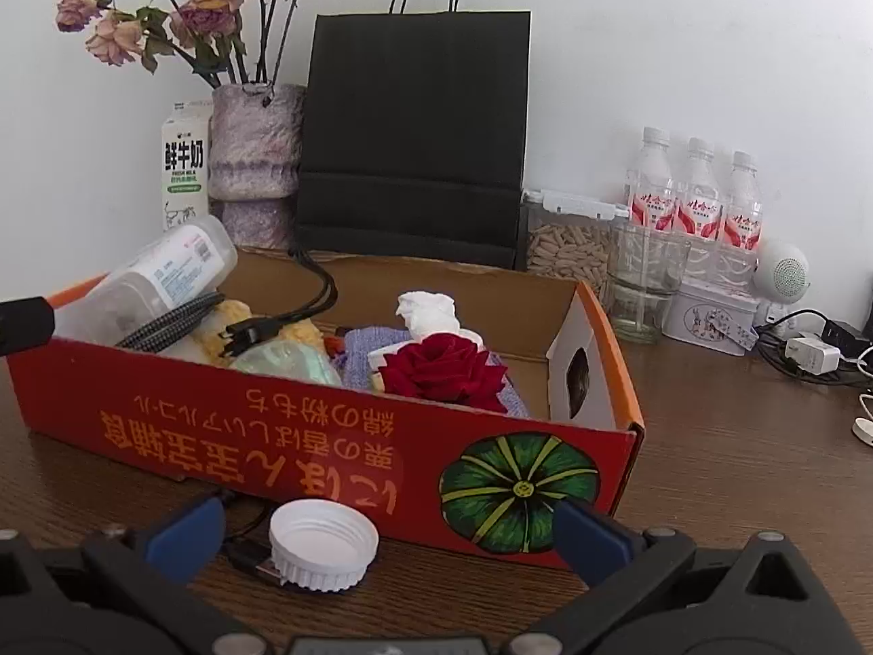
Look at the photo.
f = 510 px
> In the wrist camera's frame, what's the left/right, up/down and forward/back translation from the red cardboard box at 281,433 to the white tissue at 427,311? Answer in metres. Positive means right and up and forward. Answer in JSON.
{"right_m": 0.062, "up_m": 0.057, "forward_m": 0.075}
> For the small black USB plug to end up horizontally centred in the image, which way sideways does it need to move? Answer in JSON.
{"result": "right"}
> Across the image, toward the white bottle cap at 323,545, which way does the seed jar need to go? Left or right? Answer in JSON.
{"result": "left"}
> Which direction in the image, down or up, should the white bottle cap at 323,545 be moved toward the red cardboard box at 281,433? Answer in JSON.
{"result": "up"}
